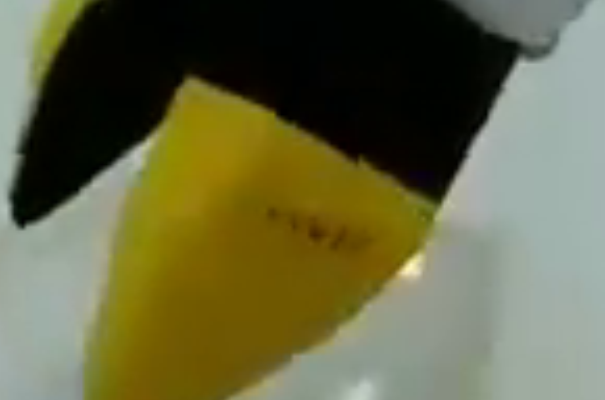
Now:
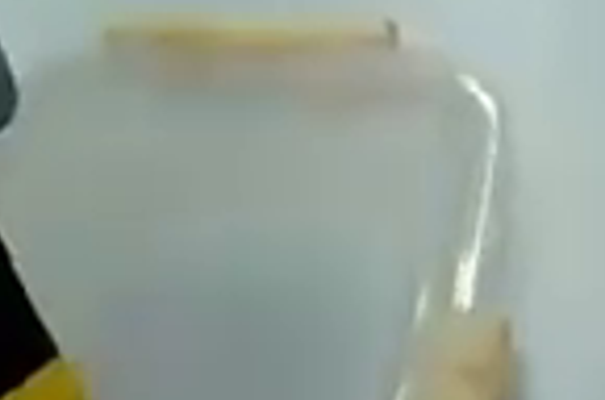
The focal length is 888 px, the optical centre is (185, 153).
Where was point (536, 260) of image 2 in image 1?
[522, 382]
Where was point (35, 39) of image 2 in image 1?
hidden
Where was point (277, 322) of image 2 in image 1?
[287, 391]
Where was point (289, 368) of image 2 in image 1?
out of view
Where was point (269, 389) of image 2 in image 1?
out of view
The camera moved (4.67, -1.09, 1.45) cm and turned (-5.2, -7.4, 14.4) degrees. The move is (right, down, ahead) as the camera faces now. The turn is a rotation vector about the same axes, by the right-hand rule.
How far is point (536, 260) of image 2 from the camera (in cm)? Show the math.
Same point in image 1: (522, 382)
Lens distortion: too large to triangulate
Depth by eye ≈ 20.0 cm
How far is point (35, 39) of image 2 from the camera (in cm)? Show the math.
Same point in image 1: hidden, so can't triangulate
Depth by eye ≈ 32.7 cm
